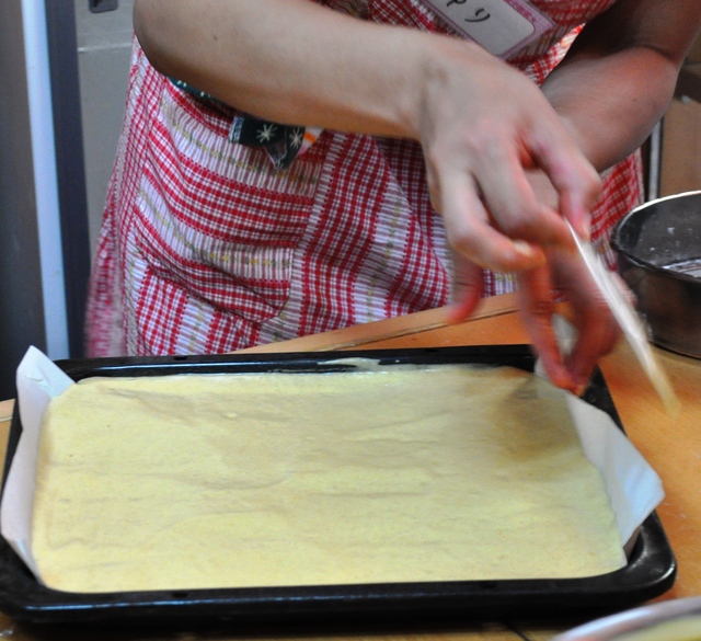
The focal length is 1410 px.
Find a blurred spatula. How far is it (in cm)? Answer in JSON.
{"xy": [629, 323], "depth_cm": 80.4}
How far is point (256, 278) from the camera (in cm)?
106.8
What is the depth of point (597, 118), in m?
0.995
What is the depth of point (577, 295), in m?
0.835
